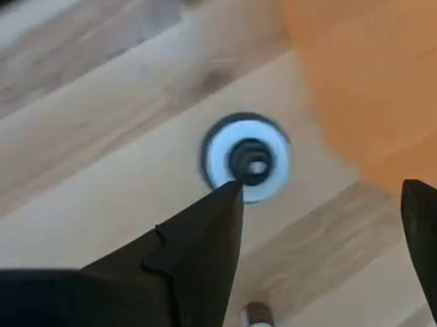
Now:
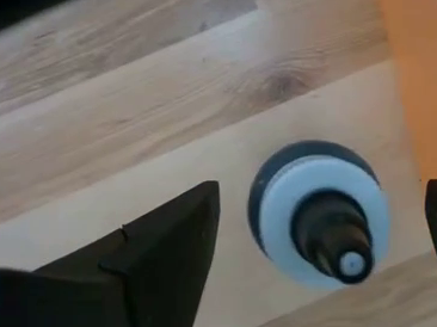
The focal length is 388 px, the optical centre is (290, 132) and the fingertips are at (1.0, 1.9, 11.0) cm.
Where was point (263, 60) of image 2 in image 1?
[193, 61]
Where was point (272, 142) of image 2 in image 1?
[209, 123]
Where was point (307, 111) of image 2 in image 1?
[233, 96]
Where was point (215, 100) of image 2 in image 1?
[159, 98]
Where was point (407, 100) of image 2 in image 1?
[309, 79]
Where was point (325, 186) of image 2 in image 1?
[244, 139]
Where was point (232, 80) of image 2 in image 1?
[170, 80]
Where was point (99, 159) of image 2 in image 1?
[67, 159]
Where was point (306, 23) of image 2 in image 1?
[224, 28]
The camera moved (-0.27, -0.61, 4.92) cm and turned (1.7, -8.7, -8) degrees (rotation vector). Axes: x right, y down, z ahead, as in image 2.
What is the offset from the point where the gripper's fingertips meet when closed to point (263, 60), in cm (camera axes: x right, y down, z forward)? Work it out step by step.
In image 1: (193, 61)
Lens distortion: small
Corrected for the turn = (193, 61) rotated by (-1.7, 8.7, 8) degrees = (264, 66)
Shift in y = 66 - 60 = 6 px, too small to triangulate
Estimated depth ~ 17.4 cm
Right of the camera = (x - centre x) * depth / focal length = (263 - 290) * 17.4 / 388 = -1.2 cm
Down from the camera = (y - centre y) * depth / focal length = (60 - 132) * 17.4 / 388 = -3.2 cm
Offset = (right, down, depth) - fingertips = (-1.2, -3.2, 17.4) - (1.0, 1.9, 11.0) = (-2.2, -5.1, 6.4) cm
Between the fingers? no
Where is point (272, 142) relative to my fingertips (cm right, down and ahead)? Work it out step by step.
In image 1: (209, 123)
Lens distortion: small, but the point shifts too little to triangulate reliably
Estimated depth ~ 17.4 cm
Right of the camera = (x - centre x) * depth / focal length = (272 - 290) * 17.4 / 388 = -0.8 cm
Down from the camera = (y - centre y) * depth / focal length = (142 - 132) * 17.4 / 388 = 0.4 cm
Offset = (right, down, depth) - fingertips = (-0.8, 0.4, 17.4) - (1.0, 1.9, 11.0) = (-1.8, -1.5, 6.4) cm
Between the fingers? no
